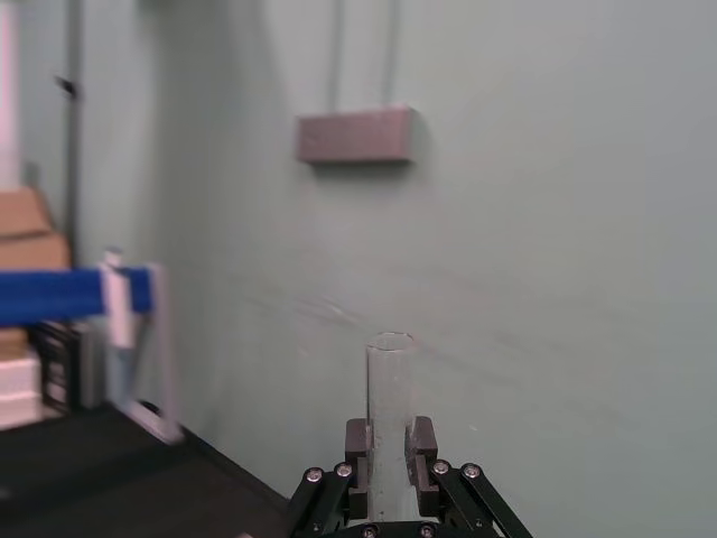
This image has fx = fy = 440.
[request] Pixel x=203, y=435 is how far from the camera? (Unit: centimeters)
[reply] Pixel x=203, y=435 sits about 123.3 centimeters away.
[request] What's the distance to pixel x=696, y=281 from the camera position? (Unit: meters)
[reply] The depth is 0.535 meters.
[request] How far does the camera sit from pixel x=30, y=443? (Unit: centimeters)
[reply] 65.7 centimeters from the camera.
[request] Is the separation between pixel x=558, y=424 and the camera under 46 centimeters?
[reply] no
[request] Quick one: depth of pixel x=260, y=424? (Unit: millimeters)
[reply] Somewhere near 1073 millimeters.
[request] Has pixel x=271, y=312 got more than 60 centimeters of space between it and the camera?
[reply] yes
